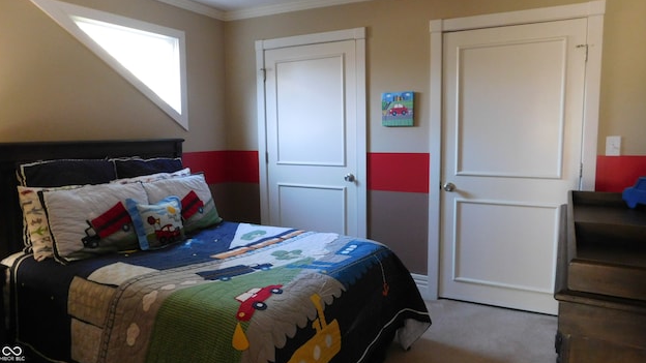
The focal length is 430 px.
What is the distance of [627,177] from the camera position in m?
2.71

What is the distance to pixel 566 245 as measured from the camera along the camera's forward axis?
1282 mm

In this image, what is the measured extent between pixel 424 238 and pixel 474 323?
725 mm

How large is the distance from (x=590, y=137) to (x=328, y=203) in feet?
6.55

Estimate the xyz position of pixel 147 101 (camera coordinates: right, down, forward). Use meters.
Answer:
(-1.35, -0.61, 3.29)

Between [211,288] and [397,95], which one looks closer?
[211,288]

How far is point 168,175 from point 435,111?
78.1 inches

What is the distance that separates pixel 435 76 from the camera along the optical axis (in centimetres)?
319

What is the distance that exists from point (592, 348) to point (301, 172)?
117 inches

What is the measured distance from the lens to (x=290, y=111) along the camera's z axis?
379cm

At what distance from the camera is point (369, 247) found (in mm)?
2423

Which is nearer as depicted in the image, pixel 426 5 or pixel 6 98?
pixel 6 98

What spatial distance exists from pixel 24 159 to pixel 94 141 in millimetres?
448

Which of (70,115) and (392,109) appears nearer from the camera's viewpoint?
(70,115)

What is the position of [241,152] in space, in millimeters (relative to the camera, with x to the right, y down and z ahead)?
(-777, -278, 4095)

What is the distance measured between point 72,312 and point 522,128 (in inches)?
115

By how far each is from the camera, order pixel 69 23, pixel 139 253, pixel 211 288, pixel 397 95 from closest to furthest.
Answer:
pixel 211 288 < pixel 139 253 < pixel 69 23 < pixel 397 95

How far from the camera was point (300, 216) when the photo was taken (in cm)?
386

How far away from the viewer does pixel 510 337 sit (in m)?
2.74

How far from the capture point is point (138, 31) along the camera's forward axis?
3232 mm

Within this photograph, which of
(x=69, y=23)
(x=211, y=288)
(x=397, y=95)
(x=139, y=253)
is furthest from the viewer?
(x=397, y=95)

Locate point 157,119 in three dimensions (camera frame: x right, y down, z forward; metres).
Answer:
(-1.30, -0.49, 3.38)

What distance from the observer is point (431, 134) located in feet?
10.7
